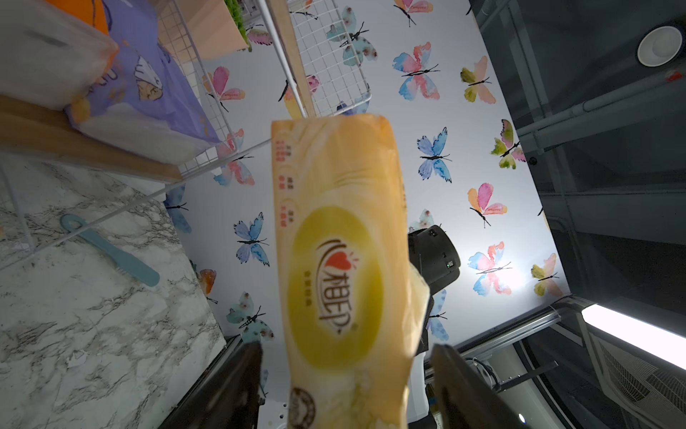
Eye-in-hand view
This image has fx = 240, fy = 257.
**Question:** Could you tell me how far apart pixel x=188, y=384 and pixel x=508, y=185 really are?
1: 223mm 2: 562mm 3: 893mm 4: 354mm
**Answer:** 3

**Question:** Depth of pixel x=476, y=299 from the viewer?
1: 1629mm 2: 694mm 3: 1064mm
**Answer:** 2

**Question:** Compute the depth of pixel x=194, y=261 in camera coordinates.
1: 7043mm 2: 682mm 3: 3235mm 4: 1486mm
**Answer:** 2

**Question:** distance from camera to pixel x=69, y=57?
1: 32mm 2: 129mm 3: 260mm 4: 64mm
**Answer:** 2

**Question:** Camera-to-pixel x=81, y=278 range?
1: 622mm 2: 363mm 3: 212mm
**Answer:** 2

